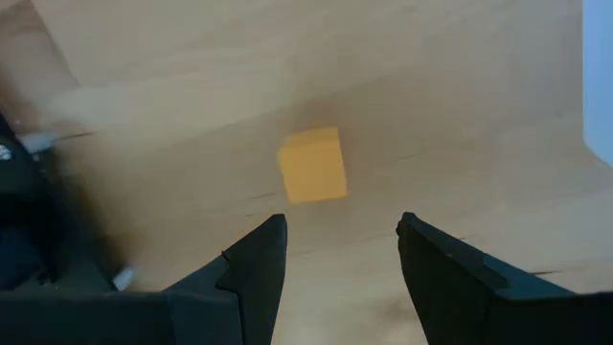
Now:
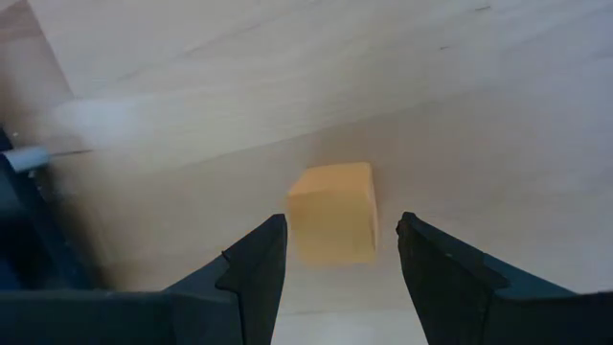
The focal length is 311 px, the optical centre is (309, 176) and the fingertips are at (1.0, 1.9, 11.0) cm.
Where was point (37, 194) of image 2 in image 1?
[41, 176]
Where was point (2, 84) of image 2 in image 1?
[3, 77]
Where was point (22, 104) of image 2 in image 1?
[23, 95]
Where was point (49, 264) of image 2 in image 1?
[63, 235]
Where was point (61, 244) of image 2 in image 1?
[70, 220]
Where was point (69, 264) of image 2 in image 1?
[76, 238]
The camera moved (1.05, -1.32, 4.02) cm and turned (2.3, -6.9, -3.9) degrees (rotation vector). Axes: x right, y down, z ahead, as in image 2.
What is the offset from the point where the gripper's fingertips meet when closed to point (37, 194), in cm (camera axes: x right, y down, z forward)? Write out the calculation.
Same point in image 1: (41, 176)
Lens distortion: small
With the camera's turn undone = (41, 176) rotated by (-2.3, 6.9, 3.9) degrees = (101, 173)
Disparity in x = 101 - 37 = 64 px
Pixels from centre = 101 - 309 = -208 px
Depth = (focal length * move right - pixels from centre * move ahead) / disparity = (311 * 1.05 - (-208) * 4.02) / 64 = (326.55 - (-836.16)) / 64 = 1162.71 / 64 = 18.2 cm
Right of the camera ~ -16.1 cm
Down from the camera ~ 1.1 cm
Offset = (right, down, depth) - fingertips = (-16.1, 1.1, 18.2) - (1.0, 1.9, 11.0) = (-17.1, -0.8, 7.2) cm
Between the fingers? no
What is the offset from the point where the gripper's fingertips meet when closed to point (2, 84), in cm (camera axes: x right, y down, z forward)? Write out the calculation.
Same point in image 1: (3, 77)
Lens distortion: small
With the camera's turn undone = (3, 77) rotated by (-2.3, 6.9, 3.9) degrees = (78, 82)
Disparity in x = 78 - 2 = 76 px
Pixels from centre = 78 - 309 = -231 px
Depth = (focal length * move right - pixels from centre * move ahead) / disparity = (311 * 1.05 - (-231) * 4.02) / 76 = (326.55 - (-928.62)) / 76 = 1255.17 / 76 = 16.5 cm
Right of the camera ~ -16.5 cm
Down from the camera ~ -4.9 cm
Offset = (right, down, depth) - fingertips = (-16.5, -4.9, 16.5) - (1.0, 1.9, 11.0) = (-17.5, -6.8, 5.5) cm
Between the fingers? no
